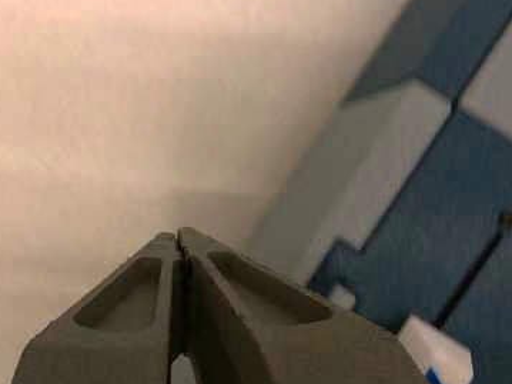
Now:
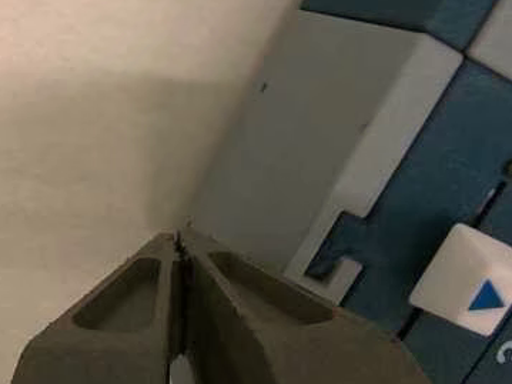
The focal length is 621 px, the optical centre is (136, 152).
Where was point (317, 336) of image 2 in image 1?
on the gripper
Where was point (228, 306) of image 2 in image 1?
on the gripper
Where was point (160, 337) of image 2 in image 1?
on the gripper
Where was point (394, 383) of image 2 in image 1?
on the gripper
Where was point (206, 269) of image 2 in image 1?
on the gripper
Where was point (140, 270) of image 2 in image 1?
on the gripper
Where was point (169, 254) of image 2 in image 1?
on the gripper
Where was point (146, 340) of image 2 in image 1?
on the gripper
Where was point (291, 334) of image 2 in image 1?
on the gripper
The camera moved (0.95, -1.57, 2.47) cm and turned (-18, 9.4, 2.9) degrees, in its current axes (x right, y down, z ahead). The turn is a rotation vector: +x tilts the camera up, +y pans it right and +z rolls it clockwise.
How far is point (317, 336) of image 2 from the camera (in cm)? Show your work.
Match in image 1: it moves with the camera, so can't triangulate
Depth by eye ~ 8.3 cm
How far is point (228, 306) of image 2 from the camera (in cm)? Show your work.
Match in image 1: it moves with the camera, so can't triangulate
Depth by eye ~ 9.5 cm
